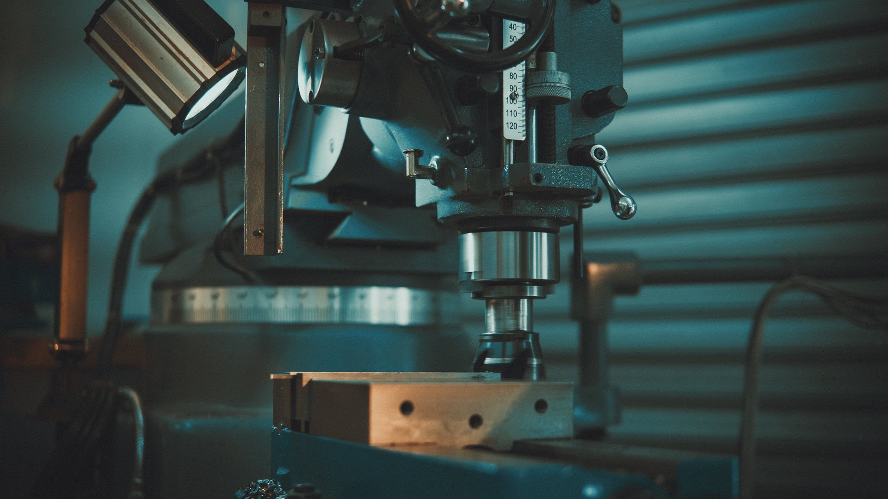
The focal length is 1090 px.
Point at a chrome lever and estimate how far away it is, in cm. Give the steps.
Pixel: (613, 190)
Edges: (592, 146), (629, 218)
Apparent span = √((629 − 592)² + (218 − 146)²) = 81 px
Actual span ≈ 6.7 cm
Distance = focal length × actual span ÷ apparent span = 1090 × 6.7 ÷ 81 = 90.2 cm
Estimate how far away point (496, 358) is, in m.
0.908
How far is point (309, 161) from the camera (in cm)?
112.7
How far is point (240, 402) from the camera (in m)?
1.169
